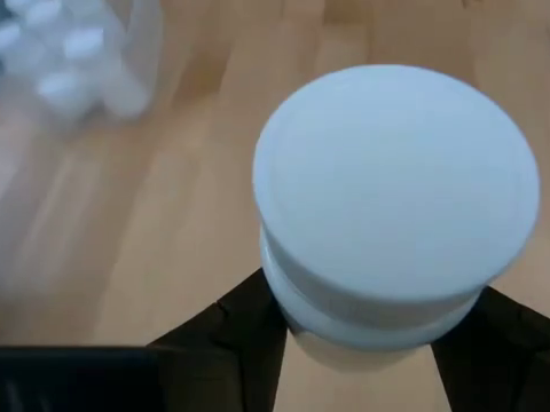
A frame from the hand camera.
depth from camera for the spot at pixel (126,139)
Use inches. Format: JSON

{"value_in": 13.9}

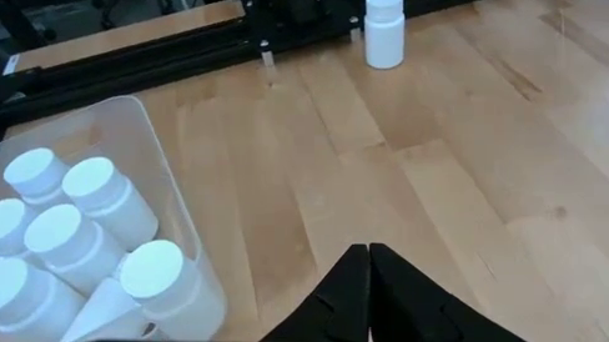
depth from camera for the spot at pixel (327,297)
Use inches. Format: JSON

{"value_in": 2.8}

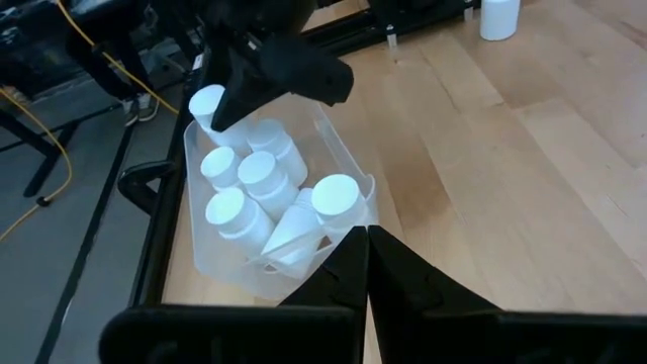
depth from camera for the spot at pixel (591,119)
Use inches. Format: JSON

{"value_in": 11.6}

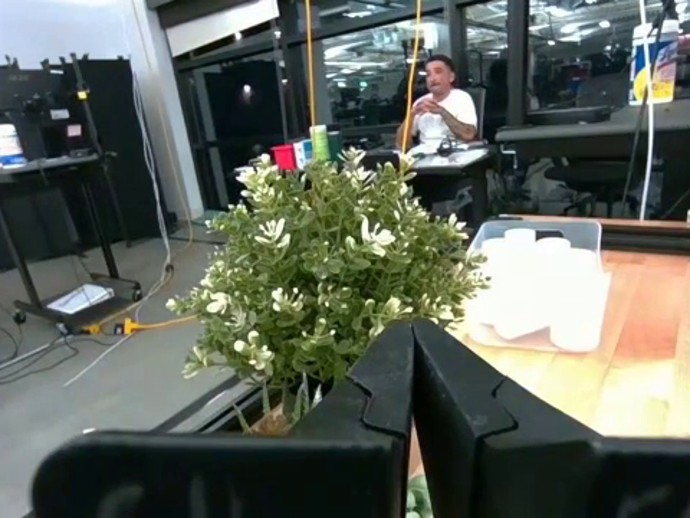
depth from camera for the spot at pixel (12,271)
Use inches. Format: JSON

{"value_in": 158.1}

